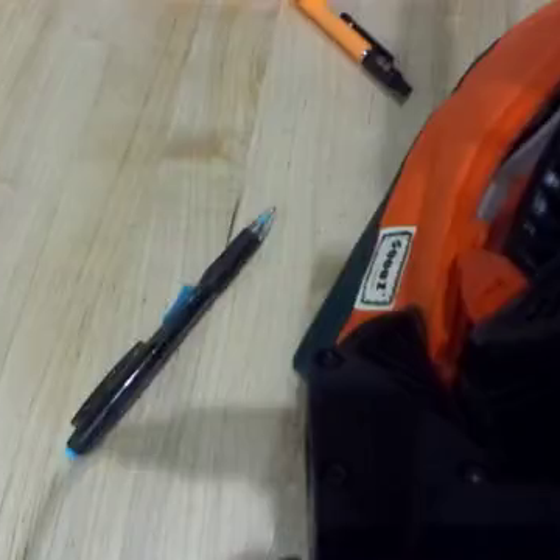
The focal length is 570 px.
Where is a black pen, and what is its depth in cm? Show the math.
Location: (134, 372)
Endpoints: (67, 453), (269, 208)
Apparent size = sqrt((269 - 67)^2 + (453 - 208)^2) = 318 px
Physical size: about 14.4 cm
Distance = focal length * physical size / apparent size = 570 * 14.4 / 318 = 25.8 cm
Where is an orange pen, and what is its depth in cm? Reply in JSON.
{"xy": [341, 28], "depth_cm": 31.7}
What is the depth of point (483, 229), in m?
0.185
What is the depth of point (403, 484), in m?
0.124
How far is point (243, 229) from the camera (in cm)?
27.6
